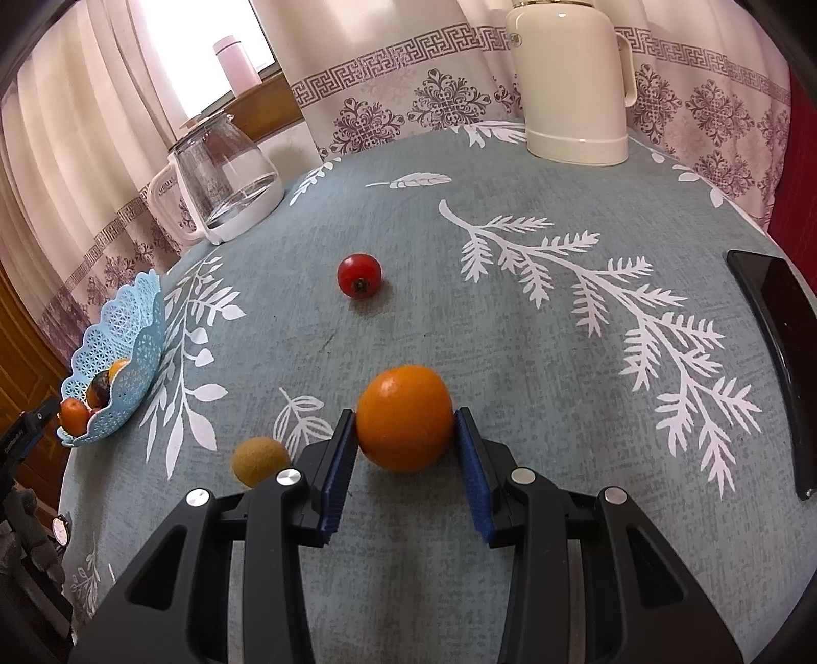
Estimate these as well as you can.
### For an arm entering from the left edge of the camera's view, which of the small yellow-brown fruit at pixel [259, 457] or the smooth orange at pixel [404, 418] is first in line?
The small yellow-brown fruit

### Gust hitting the small yellow-brown fruit at pixel [259, 457] on its outward-facing side: would it move left or right in the photo?
Right

### Moving straight at a fixed speed, which of the small yellow-brown fruit at pixel [259, 457] or the red tomato at pixel [358, 270] would take the camera more seconds to touch?
The red tomato

### With two side-by-side cameras at this spot, which would have the smaller pixel offset between views: the smooth orange at pixel [404, 418] or the red tomato at pixel [358, 270]?
The red tomato

### If you rotated this photo by 180 degrees, would the red tomato at pixel [358, 270] be the higher of the two, compared with the smooth orange at pixel [404, 418]?
No

